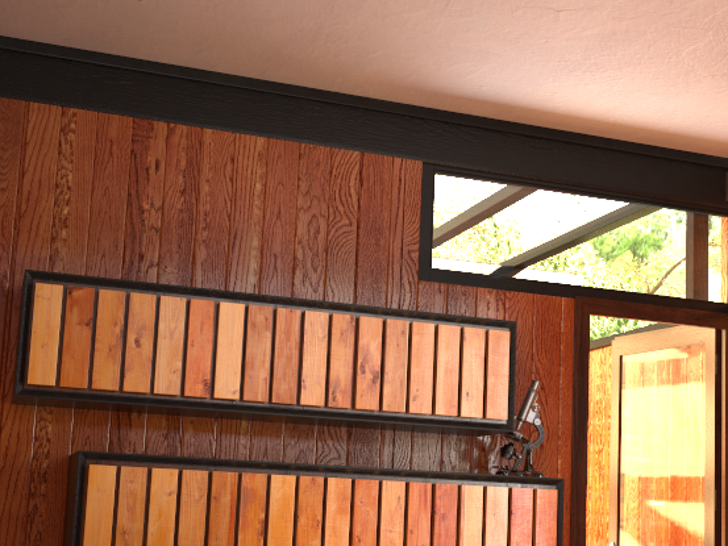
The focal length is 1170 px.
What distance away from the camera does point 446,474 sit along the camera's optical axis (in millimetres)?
3902

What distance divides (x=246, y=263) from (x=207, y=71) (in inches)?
27.2

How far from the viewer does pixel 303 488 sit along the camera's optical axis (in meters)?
3.72

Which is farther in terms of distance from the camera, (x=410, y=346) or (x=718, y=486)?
(x=718, y=486)

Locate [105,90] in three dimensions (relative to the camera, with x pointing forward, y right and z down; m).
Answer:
(4.09, -0.88, -0.62)

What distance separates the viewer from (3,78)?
3989mm

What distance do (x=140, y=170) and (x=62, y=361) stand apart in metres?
0.82

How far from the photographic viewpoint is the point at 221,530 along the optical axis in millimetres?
3614

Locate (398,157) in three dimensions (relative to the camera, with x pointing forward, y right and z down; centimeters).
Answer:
(439, 13, -43)

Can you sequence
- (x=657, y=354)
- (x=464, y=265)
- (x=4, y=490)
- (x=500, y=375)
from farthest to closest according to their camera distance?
(x=657, y=354), (x=464, y=265), (x=500, y=375), (x=4, y=490)

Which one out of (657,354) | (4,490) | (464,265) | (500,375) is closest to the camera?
(4,490)

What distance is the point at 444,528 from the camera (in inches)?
151

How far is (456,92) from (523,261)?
702 millimetres

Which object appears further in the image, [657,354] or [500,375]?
[657,354]

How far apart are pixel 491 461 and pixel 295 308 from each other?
3.29ft

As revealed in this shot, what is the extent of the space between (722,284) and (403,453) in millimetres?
1575

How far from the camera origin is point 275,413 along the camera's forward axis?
12.3ft

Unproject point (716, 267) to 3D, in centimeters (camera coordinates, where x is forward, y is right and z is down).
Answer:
(478, 145, -2)

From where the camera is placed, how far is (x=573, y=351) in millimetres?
4472

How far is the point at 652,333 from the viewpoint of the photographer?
5104 millimetres

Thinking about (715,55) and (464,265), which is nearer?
(715,55)

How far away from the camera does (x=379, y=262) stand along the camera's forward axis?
4.29 m

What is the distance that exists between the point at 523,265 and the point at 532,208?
23 cm
